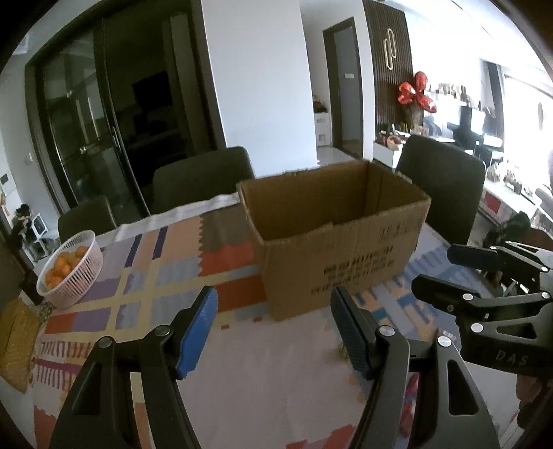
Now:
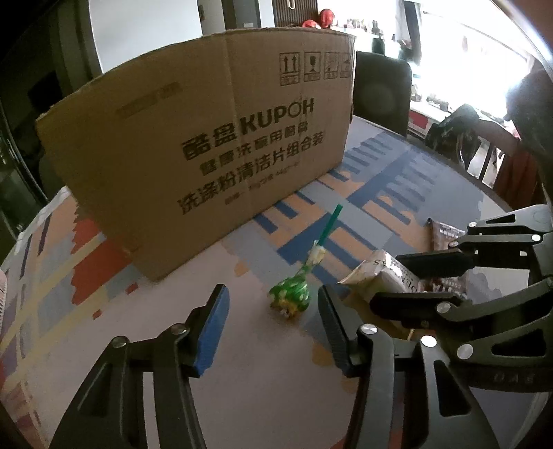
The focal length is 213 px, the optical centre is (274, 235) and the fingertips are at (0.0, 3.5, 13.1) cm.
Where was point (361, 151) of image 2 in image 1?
[418, 263]
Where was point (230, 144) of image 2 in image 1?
[344, 269]
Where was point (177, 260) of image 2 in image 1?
[294, 313]
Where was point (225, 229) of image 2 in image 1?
[324, 303]
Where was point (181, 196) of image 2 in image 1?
[314, 287]
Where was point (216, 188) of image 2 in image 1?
[330, 285]
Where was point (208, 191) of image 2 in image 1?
[326, 286]
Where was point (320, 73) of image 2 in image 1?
[401, 231]
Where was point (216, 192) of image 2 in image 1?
[330, 287]
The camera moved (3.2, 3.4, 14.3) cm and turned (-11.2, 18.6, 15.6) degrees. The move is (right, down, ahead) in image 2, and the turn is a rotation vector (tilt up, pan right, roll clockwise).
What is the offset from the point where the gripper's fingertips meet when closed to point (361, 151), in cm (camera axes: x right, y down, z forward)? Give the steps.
In image 1: (418, 263)
Lens distortion: too large to triangulate
Depth by eye ≈ 25.0 cm
Right of the camera ≈ 11.5 cm
Down from the camera ≈ -11.1 cm
Offset = (right, down, depth) - fingertips = (11.5, -11.1, 25.0) - (0.0, 3.5, 13.1) = (11.5, -14.6, 11.9) cm
Between the fingers? no
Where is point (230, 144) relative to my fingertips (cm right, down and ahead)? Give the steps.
In image 1: (344, 269)
Lens distortion: too large to triangulate
Depth by eye ≈ 12.1 cm
Right of the camera ≈ -2.7 cm
Down from the camera ≈ -5.6 cm
Offset = (right, down, depth) - fingertips = (-2.7, -5.6, 12.1) - (0.0, 3.5, 13.1) = (-2.7, -9.1, -1.0) cm
Between the fingers? no
